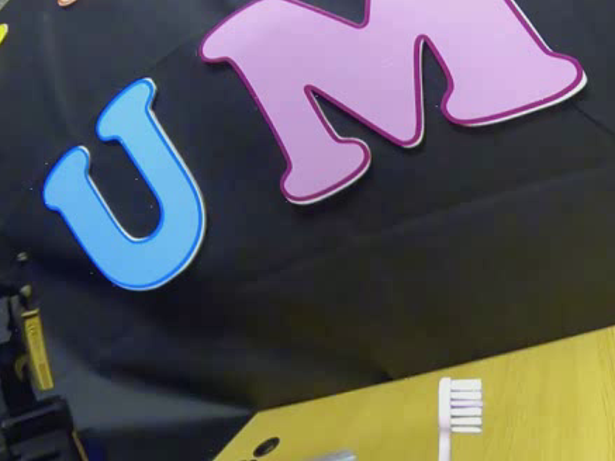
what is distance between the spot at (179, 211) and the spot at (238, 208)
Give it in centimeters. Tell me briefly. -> Between the spot at (179, 211) and the spot at (238, 208), the distance is 9.7 cm.
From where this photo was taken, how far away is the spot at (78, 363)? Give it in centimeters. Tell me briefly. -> The camera is separated from the spot at (78, 363) by 89.9 cm.
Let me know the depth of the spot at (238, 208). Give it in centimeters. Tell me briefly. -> Looking through the camera, the spot at (238, 208) is about 60.1 cm away.
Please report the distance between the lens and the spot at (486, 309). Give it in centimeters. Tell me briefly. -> The camera is separated from the spot at (486, 309) by 53.2 cm.
